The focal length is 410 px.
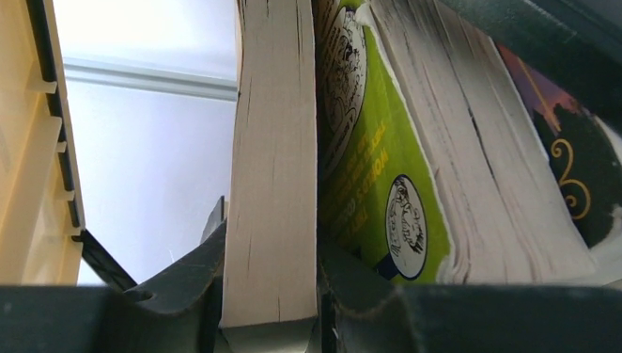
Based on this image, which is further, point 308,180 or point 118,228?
point 118,228

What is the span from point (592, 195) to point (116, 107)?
69.6 centimetres

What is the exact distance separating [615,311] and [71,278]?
511 mm

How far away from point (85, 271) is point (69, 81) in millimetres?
307

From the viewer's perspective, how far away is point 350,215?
113 millimetres

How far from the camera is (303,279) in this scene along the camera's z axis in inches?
3.64

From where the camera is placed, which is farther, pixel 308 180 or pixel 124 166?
pixel 124 166

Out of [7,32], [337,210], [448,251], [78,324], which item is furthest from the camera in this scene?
[7,32]

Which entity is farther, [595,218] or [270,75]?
[270,75]

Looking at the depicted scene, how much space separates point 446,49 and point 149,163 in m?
0.645

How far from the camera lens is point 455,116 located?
88mm

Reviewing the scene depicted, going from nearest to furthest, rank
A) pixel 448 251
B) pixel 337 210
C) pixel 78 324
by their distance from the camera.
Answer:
pixel 78 324
pixel 448 251
pixel 337 210

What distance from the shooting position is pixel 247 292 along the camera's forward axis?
0.296 ft

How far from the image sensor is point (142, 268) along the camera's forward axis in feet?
2.137

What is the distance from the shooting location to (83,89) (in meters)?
0.636

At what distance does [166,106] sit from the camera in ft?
2.250

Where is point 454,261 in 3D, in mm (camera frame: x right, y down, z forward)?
(25, 15, 73)

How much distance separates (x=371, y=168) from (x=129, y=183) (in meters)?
0.635

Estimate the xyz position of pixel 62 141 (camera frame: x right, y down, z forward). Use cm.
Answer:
(-21.3, -3.0, 33.1)

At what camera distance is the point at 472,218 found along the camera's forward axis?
2.98 inches

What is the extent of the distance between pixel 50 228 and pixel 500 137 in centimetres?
38.9

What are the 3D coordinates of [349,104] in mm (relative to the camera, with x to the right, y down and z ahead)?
(10, -20, 113)

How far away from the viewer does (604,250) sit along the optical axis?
0.081 m
